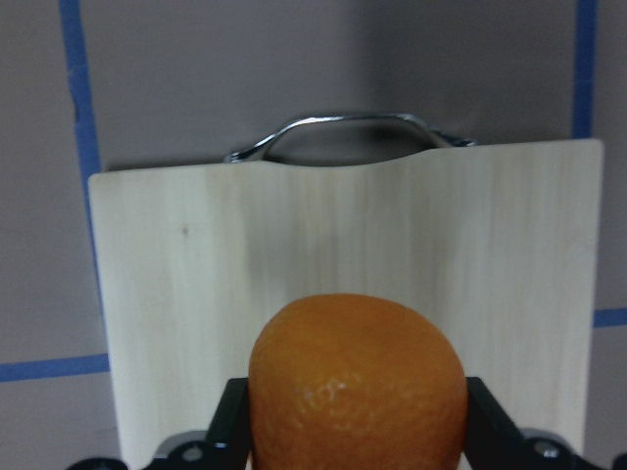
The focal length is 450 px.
pixel 212,334 camera depth	22.9 centimeters.
pixel 13,409 to pixel 174,97 dist	19.0 centimeters.
pixel 371,324 distance from viewpoint	13.8 centimeters.
depth at pixel 431,182	22.2 centimeters.
pixel 212,334 ↔ pixel 371,324 distance	11.7 centimeters.
pixel 174,97 observed depth	22.5 centimeters.
